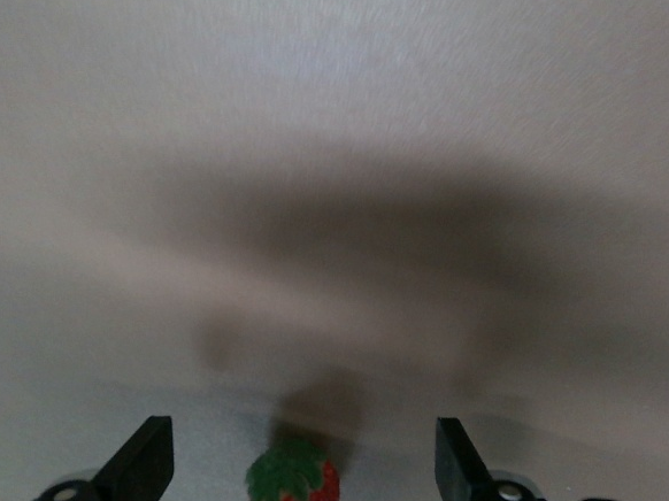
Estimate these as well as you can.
Has point x=200, y=401 got more than 30 cm of space between it and the camera?
A. Yes B. No
B
If you measured from the camera, would point x=516, y=429 or point x=576, y=29 be closer?
A. point x=516, y=429 B. point x=576, y=29
B
Range to point x=551, y=413?
A. 15.2 cm B. 21.8 cm
A
